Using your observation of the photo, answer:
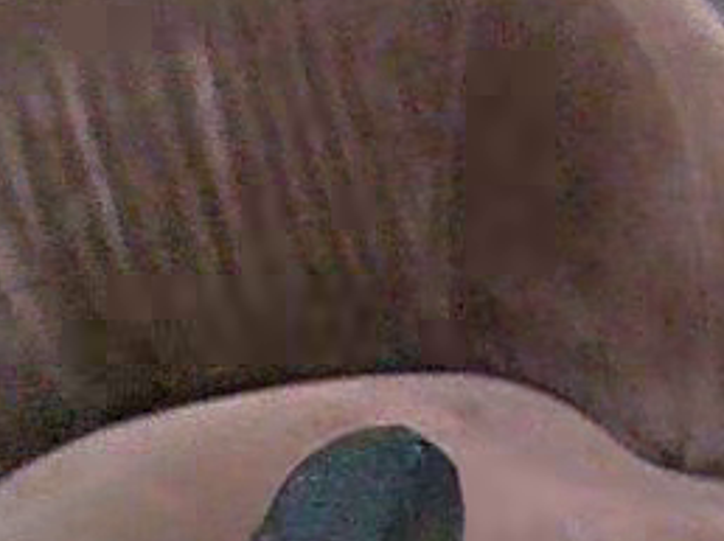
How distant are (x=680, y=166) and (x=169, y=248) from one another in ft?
1.377

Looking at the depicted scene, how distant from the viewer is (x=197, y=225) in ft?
3.085

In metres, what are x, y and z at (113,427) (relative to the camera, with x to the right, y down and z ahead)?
(-0.198, 0.130, 0.967)

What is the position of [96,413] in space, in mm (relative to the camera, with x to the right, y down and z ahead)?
(-213, 119, 975)

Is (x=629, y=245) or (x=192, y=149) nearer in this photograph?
(x=629, y=245)

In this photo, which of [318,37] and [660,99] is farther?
[318,37]

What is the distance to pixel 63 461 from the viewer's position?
93.7cm

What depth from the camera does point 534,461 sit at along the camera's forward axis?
792 mm

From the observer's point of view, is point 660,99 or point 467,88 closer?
point 660,99

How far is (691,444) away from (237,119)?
432 mm

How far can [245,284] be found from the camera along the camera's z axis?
0.943m

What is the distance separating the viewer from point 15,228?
93.9cm

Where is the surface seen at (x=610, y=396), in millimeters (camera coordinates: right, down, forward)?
(175, 89, 798)

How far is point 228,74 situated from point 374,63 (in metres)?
0.115

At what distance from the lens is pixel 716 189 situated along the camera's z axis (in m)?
0.697

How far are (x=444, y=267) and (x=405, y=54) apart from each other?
16.3 centimetres

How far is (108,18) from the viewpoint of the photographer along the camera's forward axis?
3.130 feet

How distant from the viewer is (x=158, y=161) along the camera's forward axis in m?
0.941

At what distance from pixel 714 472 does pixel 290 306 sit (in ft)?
1.213

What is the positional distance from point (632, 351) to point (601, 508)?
0.109 meters

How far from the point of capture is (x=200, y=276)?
0.945m
